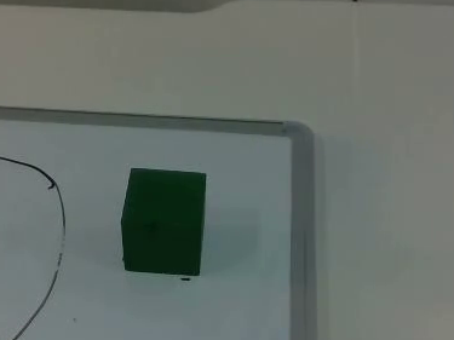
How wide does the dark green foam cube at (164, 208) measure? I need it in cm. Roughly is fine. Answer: 5 centimeters
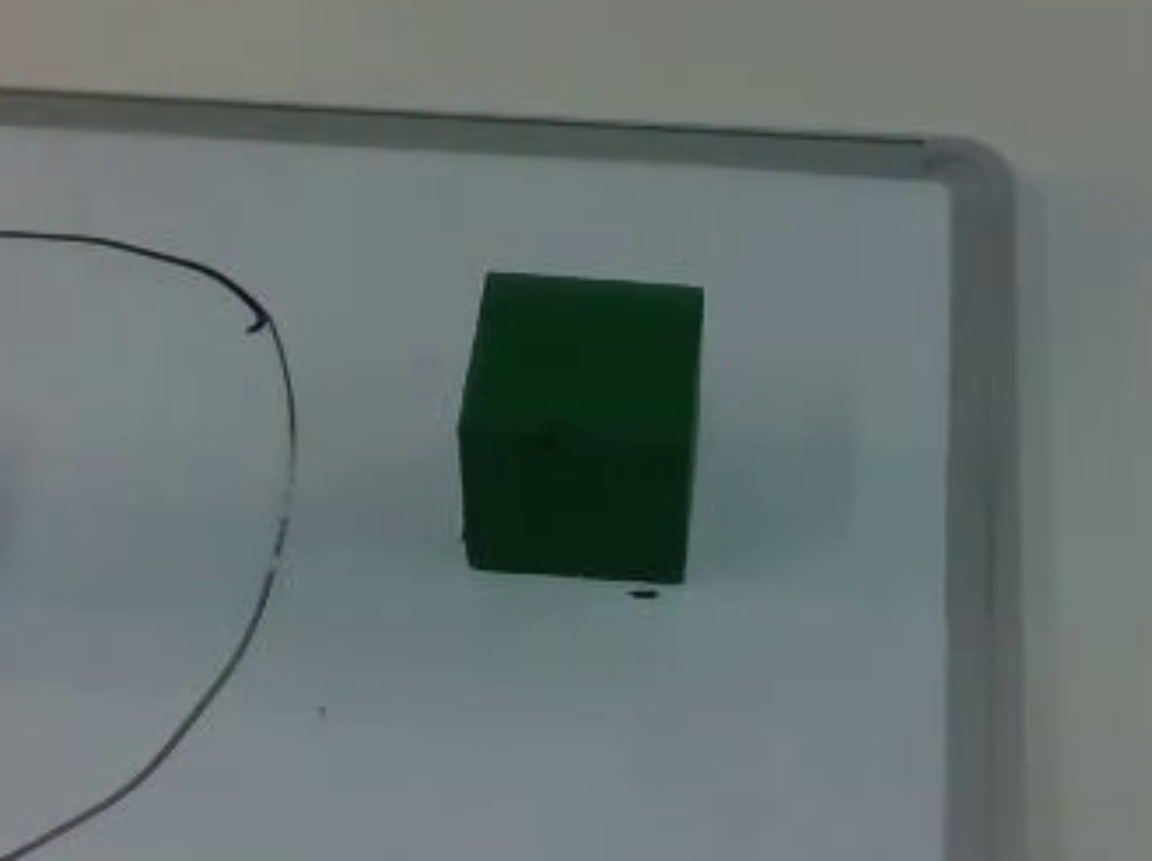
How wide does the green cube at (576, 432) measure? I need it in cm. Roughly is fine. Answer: 5 centimeters
